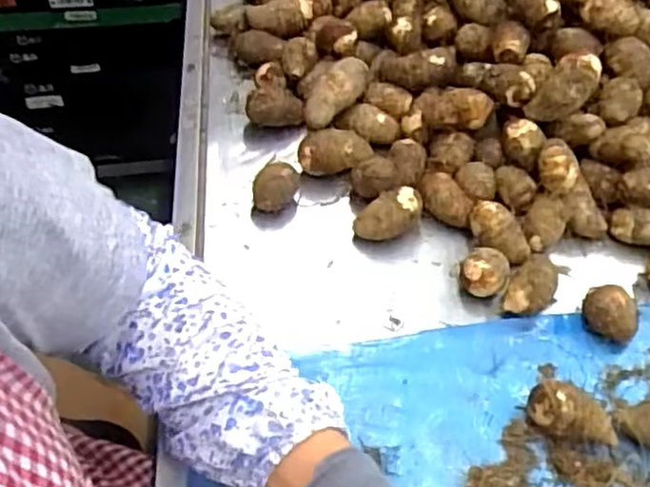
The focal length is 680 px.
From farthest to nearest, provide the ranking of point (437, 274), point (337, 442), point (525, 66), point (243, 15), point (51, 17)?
point (51, 17) > point (243, 15) > point (525, 66) > point (437, 274) > point (337, 442)

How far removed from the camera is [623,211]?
22.28 inches

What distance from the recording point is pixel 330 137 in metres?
0.600

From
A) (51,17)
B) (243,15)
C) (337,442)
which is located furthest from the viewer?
(51,17)

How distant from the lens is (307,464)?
33.1 centimetres

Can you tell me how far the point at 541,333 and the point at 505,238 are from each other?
79 millimetres

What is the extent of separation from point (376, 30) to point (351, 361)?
357 millimetres

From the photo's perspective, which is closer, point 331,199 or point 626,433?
point 626,433

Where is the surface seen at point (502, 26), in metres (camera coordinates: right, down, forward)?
(0.160, -0.196, 0.614)

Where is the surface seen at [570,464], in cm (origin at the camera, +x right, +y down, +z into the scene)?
(16.1, 14.5, 44.6)

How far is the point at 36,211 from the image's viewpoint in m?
0.310

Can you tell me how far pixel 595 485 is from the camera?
437 millimetres

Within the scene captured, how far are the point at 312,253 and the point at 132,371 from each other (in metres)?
0.215

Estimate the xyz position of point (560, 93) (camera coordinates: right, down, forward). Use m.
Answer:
(0.197, -0.126, 0.571)

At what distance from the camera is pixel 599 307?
0.500 m

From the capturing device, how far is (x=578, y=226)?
0.567 m

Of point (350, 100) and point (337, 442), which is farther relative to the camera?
point (350, 100)

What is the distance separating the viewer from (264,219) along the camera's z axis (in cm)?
58.8

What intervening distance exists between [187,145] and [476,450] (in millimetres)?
360

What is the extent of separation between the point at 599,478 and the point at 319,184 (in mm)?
326

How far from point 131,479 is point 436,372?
25.2cm

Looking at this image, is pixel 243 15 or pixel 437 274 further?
pixel 243 15

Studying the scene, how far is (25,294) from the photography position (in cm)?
31.4
